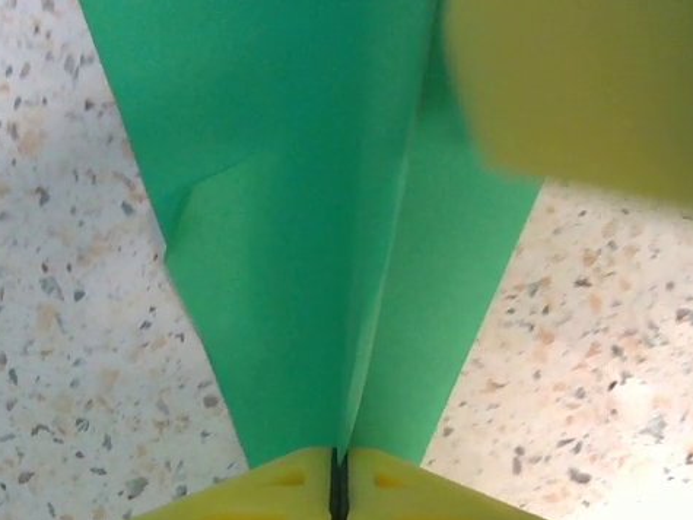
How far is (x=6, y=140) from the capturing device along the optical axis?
11.1 centimetres

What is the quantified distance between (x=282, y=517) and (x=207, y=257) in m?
0.06

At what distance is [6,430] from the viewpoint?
10.3 cm

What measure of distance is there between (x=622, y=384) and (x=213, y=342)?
7.8cm

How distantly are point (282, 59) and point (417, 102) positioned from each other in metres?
0.03

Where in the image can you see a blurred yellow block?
(625, 50)

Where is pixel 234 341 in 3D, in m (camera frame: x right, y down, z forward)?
(-0.021, 0.015, 0.106)

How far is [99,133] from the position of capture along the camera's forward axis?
0.368 feet

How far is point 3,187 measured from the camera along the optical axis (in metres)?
0.11

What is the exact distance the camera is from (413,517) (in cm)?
6.9

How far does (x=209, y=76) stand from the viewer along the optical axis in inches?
4.46

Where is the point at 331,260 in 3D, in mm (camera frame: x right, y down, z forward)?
(-3, 0, 109)

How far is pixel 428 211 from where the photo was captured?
4.28 inches

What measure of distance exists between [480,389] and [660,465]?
36 millimetres

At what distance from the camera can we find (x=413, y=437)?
0.342 feet
